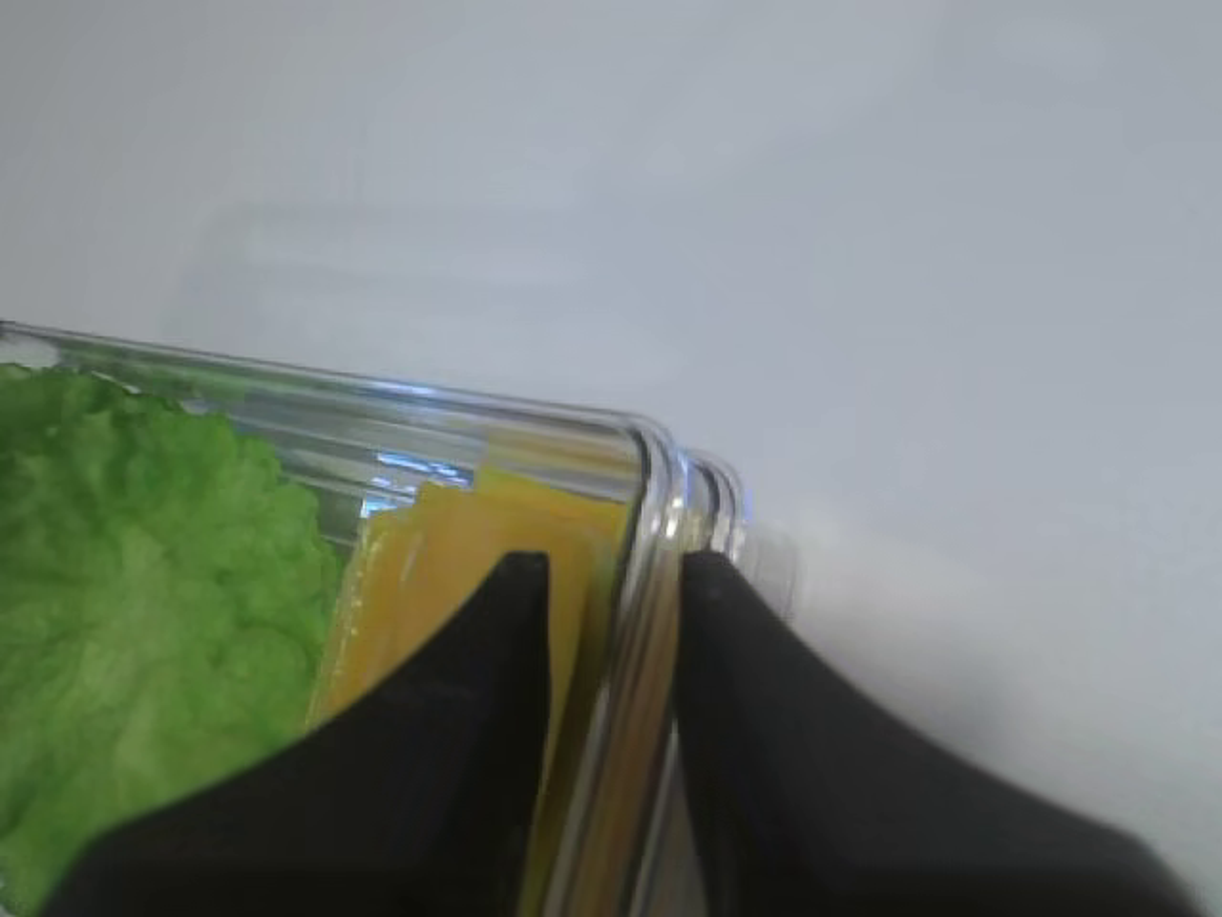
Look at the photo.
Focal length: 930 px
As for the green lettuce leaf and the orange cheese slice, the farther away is the green lettuce leaf.
